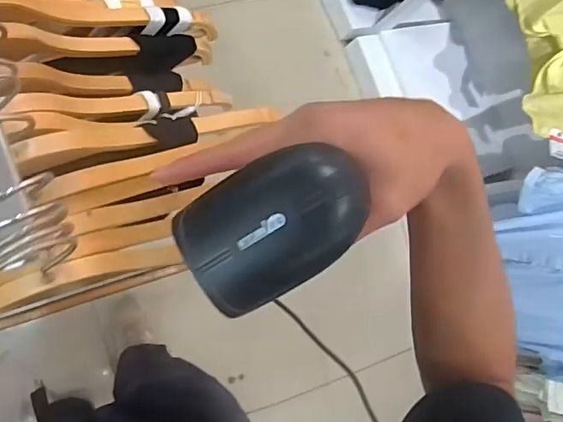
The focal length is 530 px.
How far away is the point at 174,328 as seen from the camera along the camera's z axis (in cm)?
130.4

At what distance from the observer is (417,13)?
1.425 m

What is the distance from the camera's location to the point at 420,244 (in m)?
0.377

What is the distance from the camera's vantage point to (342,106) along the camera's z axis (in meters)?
0.291

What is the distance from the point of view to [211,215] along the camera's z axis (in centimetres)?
26.7

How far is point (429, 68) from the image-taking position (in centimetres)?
146.7

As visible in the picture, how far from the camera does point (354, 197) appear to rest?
0.907ft

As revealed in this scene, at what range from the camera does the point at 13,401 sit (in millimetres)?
622
